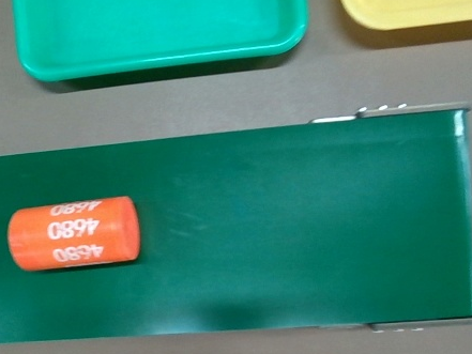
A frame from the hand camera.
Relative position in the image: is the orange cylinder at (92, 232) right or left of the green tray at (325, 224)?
left
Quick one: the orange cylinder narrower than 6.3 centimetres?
yes
